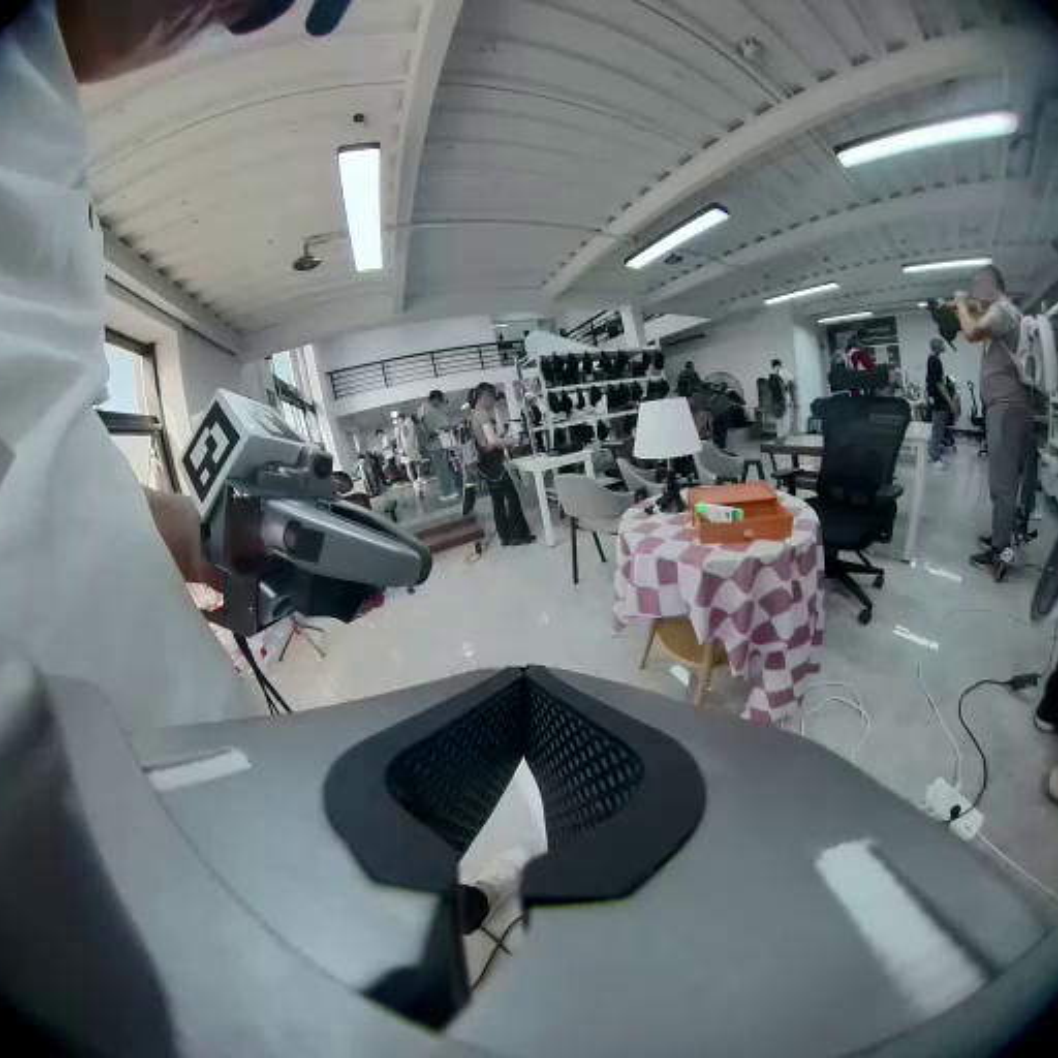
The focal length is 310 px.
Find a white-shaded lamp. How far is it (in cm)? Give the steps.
Location: (668, 430)
Edges: (633, 447), (690, 456)
Apparent span = sqrt((690 - 633)^2 + (456 - 447)^2) = 58 px
Physical span: about 17.5 cm
Distance from the camera = focal length * physical span / apparent span = 310 * 17.5 / 58 = 93.5 cm
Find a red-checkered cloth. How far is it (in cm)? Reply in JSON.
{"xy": [736, 579], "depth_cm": 65.3}
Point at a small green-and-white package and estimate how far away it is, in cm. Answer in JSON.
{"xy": [713, 511], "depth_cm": 75.0}
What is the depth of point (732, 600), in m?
0.668
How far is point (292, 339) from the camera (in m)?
2.848
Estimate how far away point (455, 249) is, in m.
2.393
